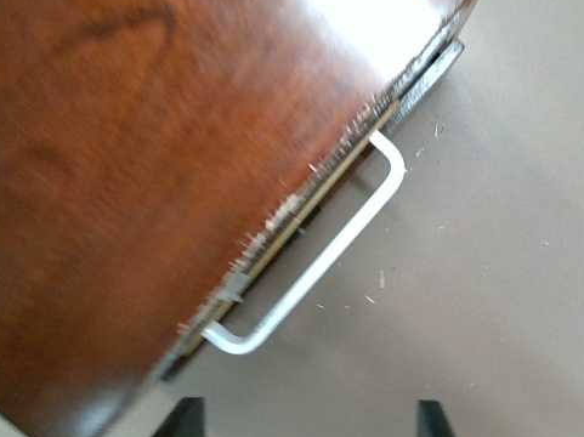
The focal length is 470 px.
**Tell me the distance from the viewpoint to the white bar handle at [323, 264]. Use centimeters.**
31.5 cm

